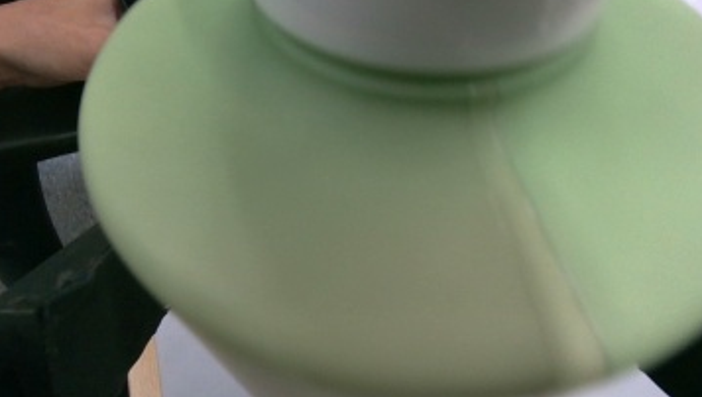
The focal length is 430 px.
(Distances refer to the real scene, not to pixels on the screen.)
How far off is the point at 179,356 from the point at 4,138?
0.644 feet

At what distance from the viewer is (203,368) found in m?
0.203

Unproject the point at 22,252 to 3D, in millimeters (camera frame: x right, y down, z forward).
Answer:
(-299, 49, 375)

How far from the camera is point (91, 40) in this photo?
23.7 centimetres

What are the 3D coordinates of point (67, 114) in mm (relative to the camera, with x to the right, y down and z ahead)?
(-196, -58, 287)

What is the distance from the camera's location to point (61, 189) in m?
1.022

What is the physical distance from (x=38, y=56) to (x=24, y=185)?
148 mm

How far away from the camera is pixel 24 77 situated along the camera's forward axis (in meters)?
0.254

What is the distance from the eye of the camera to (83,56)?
0.238 meters

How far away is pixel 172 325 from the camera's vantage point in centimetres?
21.4

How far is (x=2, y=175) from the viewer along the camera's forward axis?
316 mm

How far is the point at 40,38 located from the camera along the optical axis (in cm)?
23.6

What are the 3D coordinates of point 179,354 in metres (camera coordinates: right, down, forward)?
(-0.084, 0.077, 0.206)

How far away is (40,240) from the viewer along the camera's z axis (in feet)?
1.244

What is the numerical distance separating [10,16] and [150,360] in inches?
8.36
